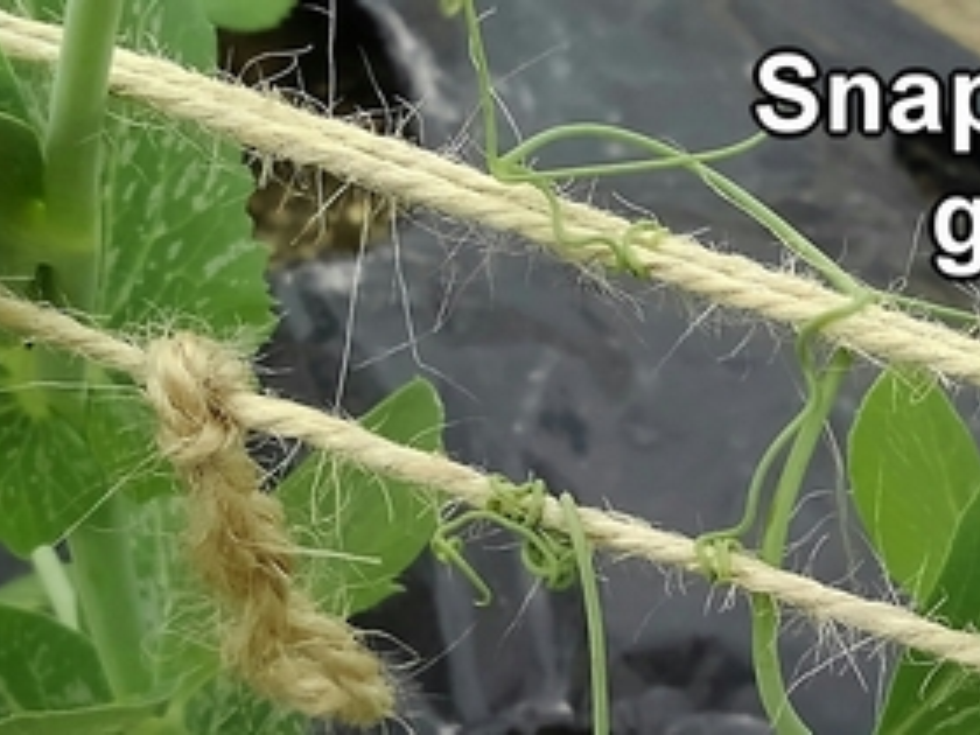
Input: How much jaw opening does the jute twine at (253,544) require?
Output: Roughly 0.009m.
Input: If I'm looking through this camera, how far away is the jute twine at (253,544)?
Output: Roughly 0.214m.
